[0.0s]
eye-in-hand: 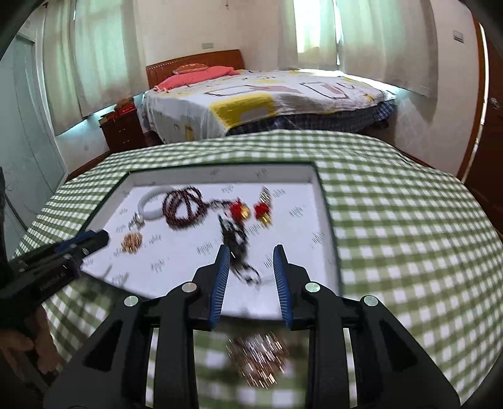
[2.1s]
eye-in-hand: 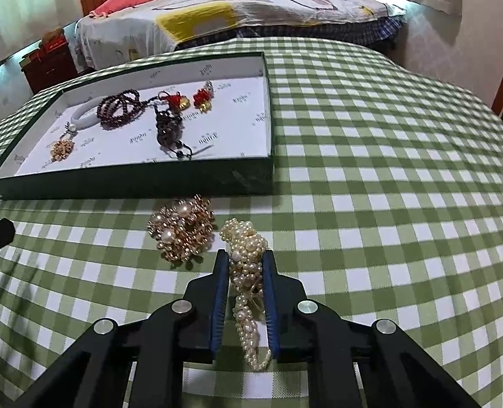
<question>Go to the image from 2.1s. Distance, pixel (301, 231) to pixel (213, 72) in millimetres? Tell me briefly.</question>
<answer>Approximately 250 millimetres.</answer>
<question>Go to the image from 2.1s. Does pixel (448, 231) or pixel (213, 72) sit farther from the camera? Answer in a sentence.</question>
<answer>I think pixel (213, 72).</answer>
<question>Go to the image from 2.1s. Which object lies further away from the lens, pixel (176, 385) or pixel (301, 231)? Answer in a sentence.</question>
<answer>Pixel (301, 231) is the farther one.</answer>
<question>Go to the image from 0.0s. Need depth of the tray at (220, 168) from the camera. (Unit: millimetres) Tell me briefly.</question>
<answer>290 millimetres.</answer>
